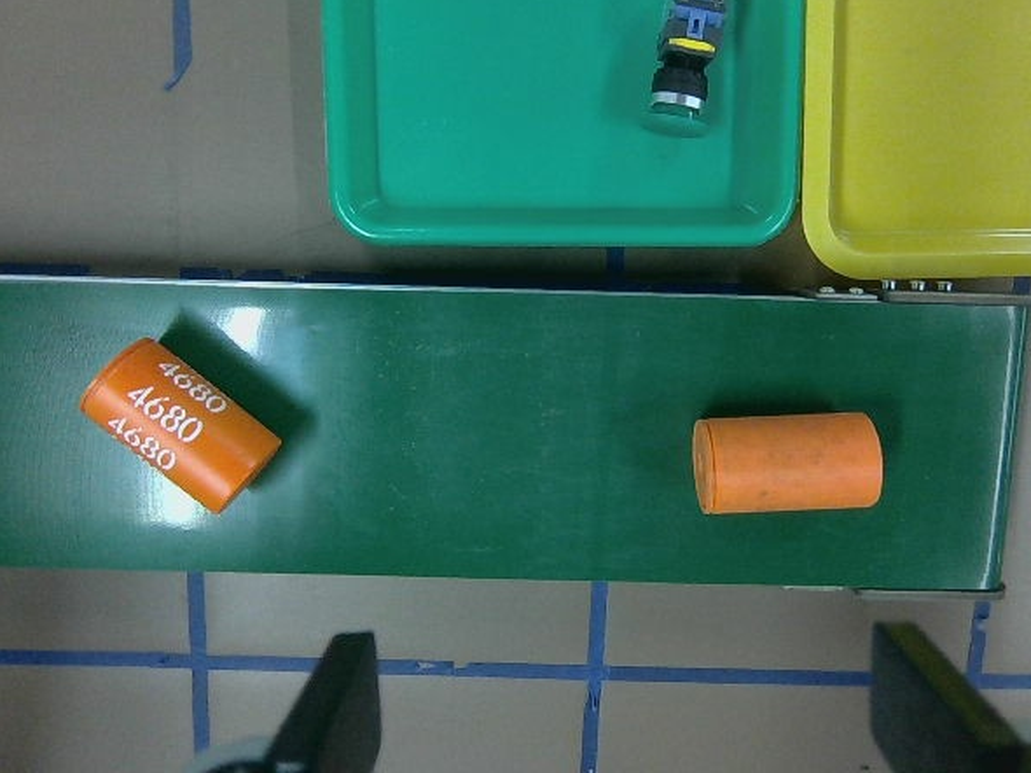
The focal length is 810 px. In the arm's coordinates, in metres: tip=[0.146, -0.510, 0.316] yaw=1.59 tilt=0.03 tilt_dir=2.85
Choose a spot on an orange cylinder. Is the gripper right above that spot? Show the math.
Orange cylinder: pixel (149, 397)
Where the gripper would land: (580, 425)
Error right in the image ≈ -0.205 m
Error up in the image ≈ 0.021 m
Image right, in the arm's axes = (cos(yaw), sin(yaw)) = (cos(1.59), sin(1.59)) = (-0.019, 1.000)
Image up, in the arm's axes = (-sin(yaw), cos(yaw)) = (-1.000, -0.019)
Move = error right × image right + error up × image up = -0.205 × (-0.019, 1.000) + 0.021 × (-1.000, -0.019) = (-0.017, -0.205) m
Goal = tip + move = (0.146, -0.510) + (-0.017, -0.205) = (0.129, -0.715) m
Length of the move = √((-0.017)² + (-0.205)²) = 0.206 m
Lined up (within 0.02 m)? 0.206 ≥ 0.02, so no
